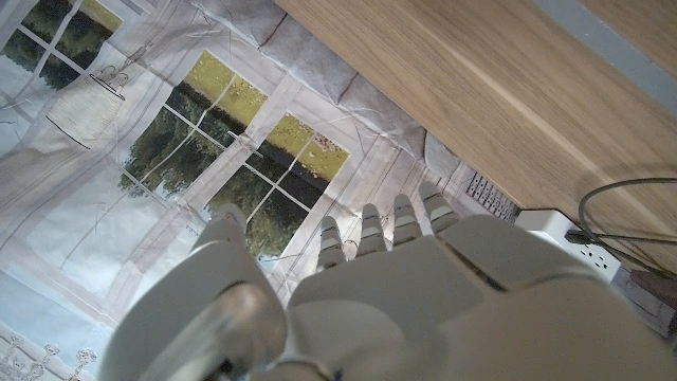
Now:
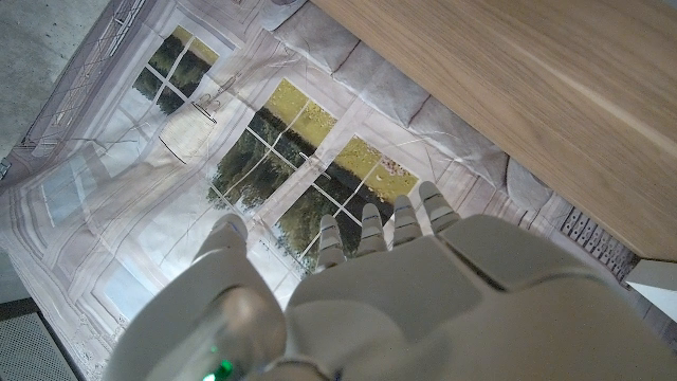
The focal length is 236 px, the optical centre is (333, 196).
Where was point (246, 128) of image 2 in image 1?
[164, 106]
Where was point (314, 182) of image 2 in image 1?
[246, 162]
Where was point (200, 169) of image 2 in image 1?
[108, 154]
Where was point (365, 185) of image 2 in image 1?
[298, 162]
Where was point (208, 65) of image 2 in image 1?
[109, 30]
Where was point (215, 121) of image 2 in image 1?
[123, 97]
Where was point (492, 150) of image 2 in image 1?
[412, 125]
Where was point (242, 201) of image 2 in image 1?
[164, 186]
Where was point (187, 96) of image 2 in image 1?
[84, 68]
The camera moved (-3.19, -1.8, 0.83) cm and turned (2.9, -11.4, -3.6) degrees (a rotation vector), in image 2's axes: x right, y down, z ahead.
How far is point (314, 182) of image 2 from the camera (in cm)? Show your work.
Same point in image 1: (246, 162)
Lens distortion: small
Without the rotation = (246, 162) rotated by (-2.9, 11.4, 3.6) degrees = (298, 172)
Parallax in x = 298 - 314 = -16 px
Pixels from centre = 298 - 333 = -35 px
Depth = (focal length * move right - pixels from centre * move ahead) / parallax = (236 * (-3.19) - (-35) * 0.83) / (-16) = (-752.84 - (-29.05)) / (-16) = -723.79 / (-16) = 45.2 cm
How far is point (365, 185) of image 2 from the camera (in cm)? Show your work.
Same point in image 1: (298, 162)
Lens distortion: small
Without the rotation = (298, 162) rotated by (-2.9, 11.4, 3.6) degrees = (347, 174)
Parallax in x = 347 - 365 = -18 px
Pixels from centre = 347 - 333 = 14 px
Depth = (focal length * move right - pixels from centre * move ahead) / parallax = (236 * (-3.19) - 14 * 0.83) / (-18) = (-752.84 - 11.62) / (-18) = -764.46 / (-18) = 42.5 cm
